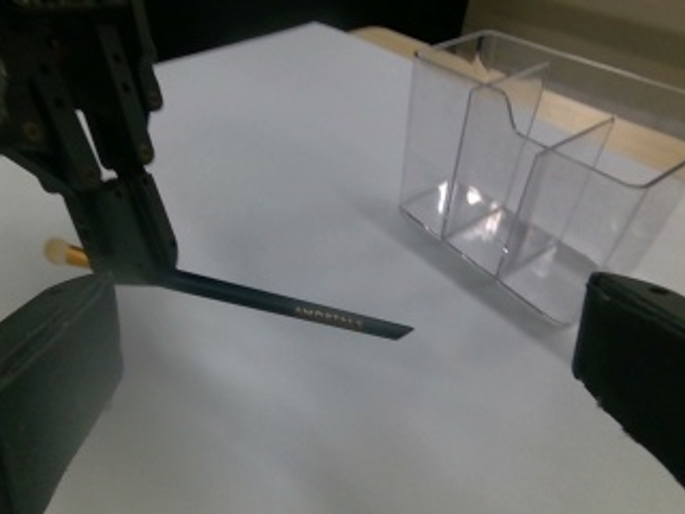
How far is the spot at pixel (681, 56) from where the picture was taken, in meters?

1.24

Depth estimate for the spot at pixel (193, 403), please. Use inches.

8

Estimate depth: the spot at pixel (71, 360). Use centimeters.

7

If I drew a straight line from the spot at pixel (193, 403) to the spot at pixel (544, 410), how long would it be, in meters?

0.15

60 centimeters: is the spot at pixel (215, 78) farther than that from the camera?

no

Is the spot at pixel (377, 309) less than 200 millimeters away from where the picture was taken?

no

